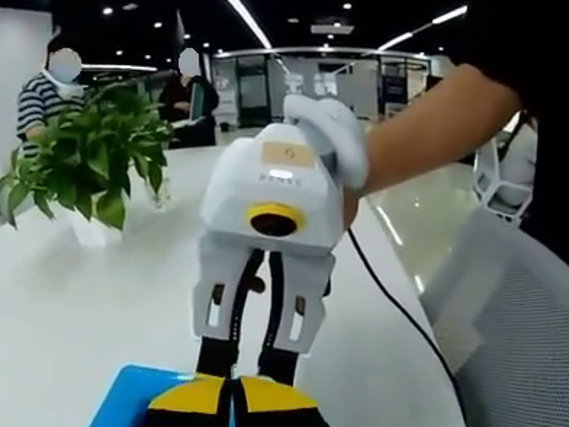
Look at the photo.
What distance is the spot at (63, 144) from the camera at in cm?
Roughly 47 cm.

farther from camera: the container @ (113, 421) or the spot at (153, 379)?
The spot at (153, 379) lies farther out.

Tell me if the spot at (401, 240) is beyond 100 cm from the camera. Write 1 for yes and 0 for no.
1

Tell me the distance between the spot at (166, 225) and the container @ (113, 421). (in cm)
It's about 53 cm.

Is distance camera to the spot at (395, 199) smaller than 150 cm? Write 1 for yes and 0 for no.
0

What depth would a depth sensor at the camera report for the spot at (10, 353) in cm?
Close to 27 cm.

